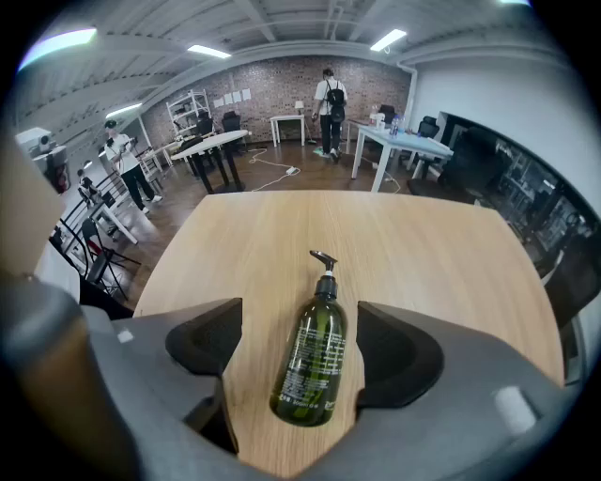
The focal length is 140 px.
Measured from the camera, the spot at pixel (353,246) is 22.5 cm away.
Given the spot at pixel (368,258) and the spot at pixel (219,205), the farther one from the lens is the spot at pixel (219,205).
Seen from the camera, the spot at pixel (375,162) lies at a depth of 226.9 cm.
The distance from the camera to the spot at pixel (213,182) comes out to 206.6 cm.
